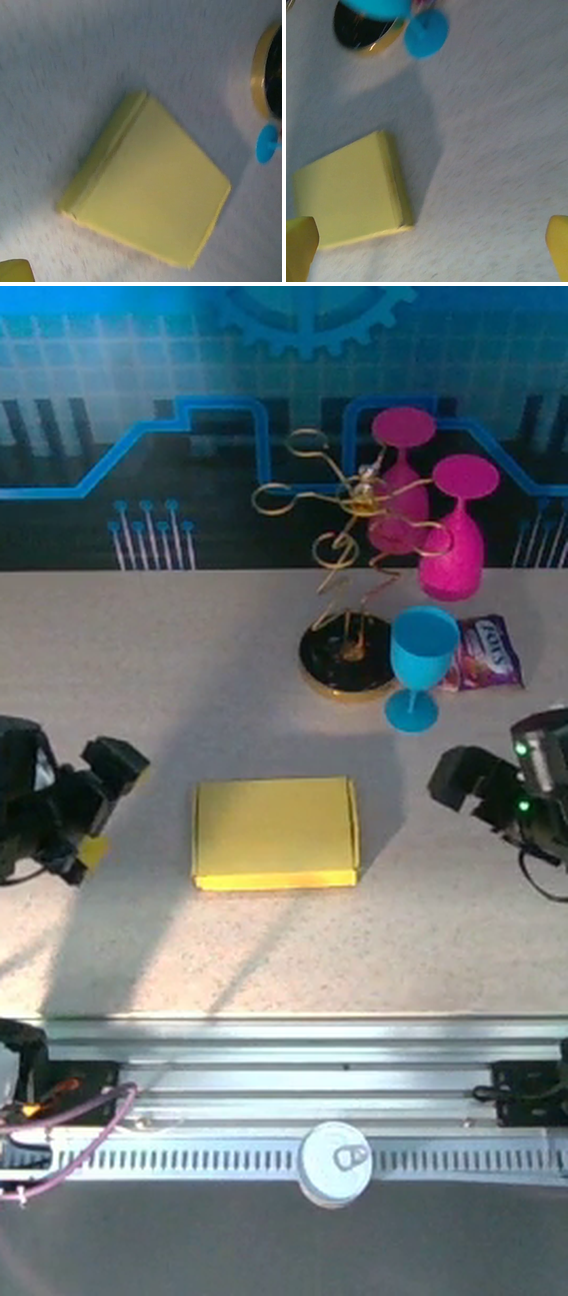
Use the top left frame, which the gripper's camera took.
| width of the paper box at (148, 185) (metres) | 0.135 |
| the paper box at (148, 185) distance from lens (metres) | 0.291 |
